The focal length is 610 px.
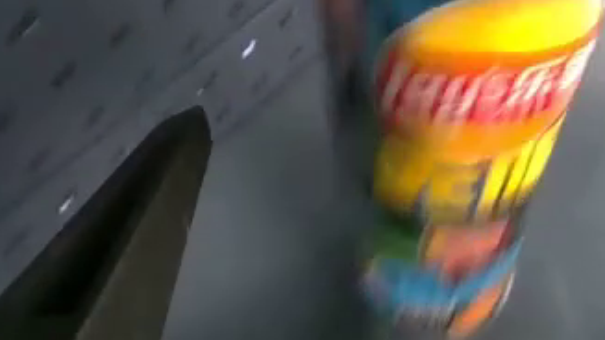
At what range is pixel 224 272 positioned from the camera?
0.28 metres

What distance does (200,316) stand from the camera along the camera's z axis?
27.1 cm

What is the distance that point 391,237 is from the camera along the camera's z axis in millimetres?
165

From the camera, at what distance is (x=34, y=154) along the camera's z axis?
0.27 metres

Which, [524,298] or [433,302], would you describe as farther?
[524,298]

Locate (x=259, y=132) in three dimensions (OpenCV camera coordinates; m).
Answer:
(-0.020, -0.019, 0.317)

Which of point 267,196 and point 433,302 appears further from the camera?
point 267,196

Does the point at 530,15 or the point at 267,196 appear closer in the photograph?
the point at 530,15

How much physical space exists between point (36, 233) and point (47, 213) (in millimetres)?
10

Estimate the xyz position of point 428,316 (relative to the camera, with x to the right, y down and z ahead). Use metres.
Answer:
(0.043, 0.049, 0.200)

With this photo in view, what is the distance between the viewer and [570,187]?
259mm

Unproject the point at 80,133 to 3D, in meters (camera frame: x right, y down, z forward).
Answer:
(-0.092, -0.016, 0.276)

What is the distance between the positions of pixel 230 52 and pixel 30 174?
103 millimetres

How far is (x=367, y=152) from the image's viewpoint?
138 mm

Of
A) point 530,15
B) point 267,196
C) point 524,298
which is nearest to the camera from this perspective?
point 530,15

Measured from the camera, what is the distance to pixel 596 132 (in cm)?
27.4

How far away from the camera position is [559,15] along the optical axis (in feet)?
0.30

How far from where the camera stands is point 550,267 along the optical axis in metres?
0.24

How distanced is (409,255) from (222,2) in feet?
0.57

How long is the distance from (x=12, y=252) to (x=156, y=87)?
0.09m

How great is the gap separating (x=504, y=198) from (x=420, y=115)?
0.130ft

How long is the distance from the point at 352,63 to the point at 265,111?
21.0cm

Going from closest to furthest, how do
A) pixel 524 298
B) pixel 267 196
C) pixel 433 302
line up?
pixel 433 302 < pixel 524 298 < pixel 267 196
